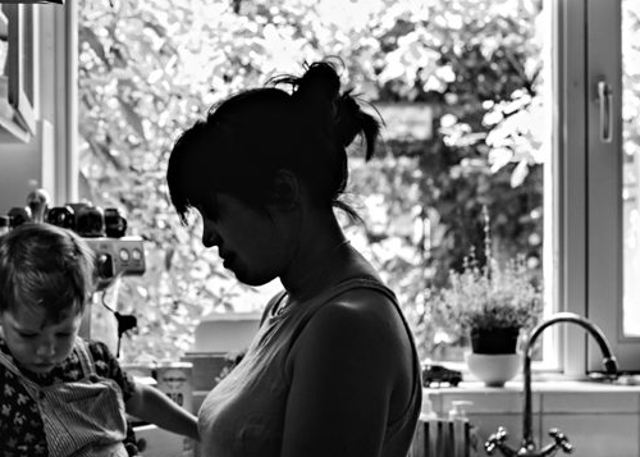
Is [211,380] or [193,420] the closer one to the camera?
[193,420]

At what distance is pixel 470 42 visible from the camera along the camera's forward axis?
10.7 ft

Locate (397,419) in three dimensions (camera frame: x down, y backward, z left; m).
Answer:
(0.20, -1.42, -0.08)

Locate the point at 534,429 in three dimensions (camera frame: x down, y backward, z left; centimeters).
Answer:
(43, -290, -46)

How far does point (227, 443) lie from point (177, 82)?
1867 mm

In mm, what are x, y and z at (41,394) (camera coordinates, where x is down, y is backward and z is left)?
(242, -1906, 404)

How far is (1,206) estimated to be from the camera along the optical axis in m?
2.57

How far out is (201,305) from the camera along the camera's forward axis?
3241mm

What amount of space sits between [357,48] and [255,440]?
6.47ft

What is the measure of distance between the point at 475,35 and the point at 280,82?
1821mm

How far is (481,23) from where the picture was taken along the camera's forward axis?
3.26 meters

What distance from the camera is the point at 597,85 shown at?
3.15 meters

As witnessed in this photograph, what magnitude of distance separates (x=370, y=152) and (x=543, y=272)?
180cm

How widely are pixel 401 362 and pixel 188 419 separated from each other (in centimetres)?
89

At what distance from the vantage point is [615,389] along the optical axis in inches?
116

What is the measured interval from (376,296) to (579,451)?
1.64 metres

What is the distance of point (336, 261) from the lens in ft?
4.84

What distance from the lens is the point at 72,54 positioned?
2.94m

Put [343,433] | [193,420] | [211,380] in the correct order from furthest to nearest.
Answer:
[211,380], [193,420], [343,433]

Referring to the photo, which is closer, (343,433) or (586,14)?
(343,433)

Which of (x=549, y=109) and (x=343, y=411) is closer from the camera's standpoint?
(x=343, y=411)

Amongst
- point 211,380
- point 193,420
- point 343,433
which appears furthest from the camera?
point 211,380

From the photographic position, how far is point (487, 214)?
327 cm
